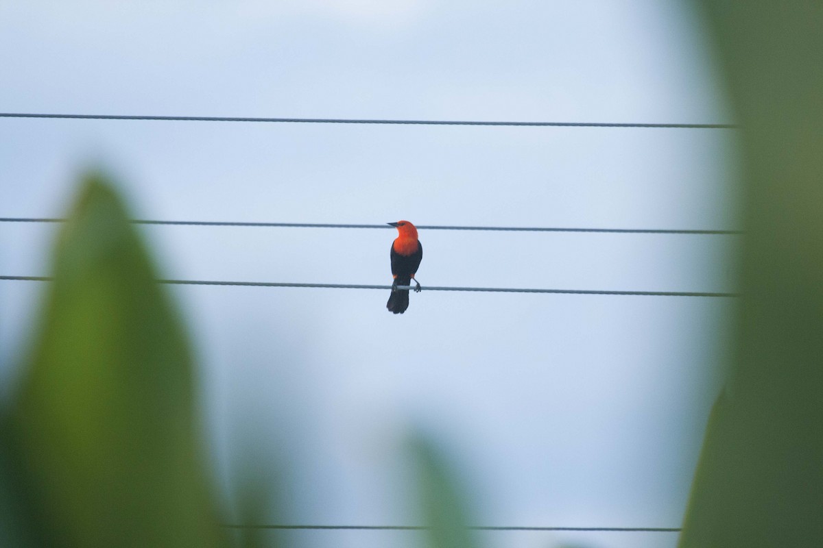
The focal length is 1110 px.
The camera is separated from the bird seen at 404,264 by 2.4 meters.
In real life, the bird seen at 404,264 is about 0.2 meters long.
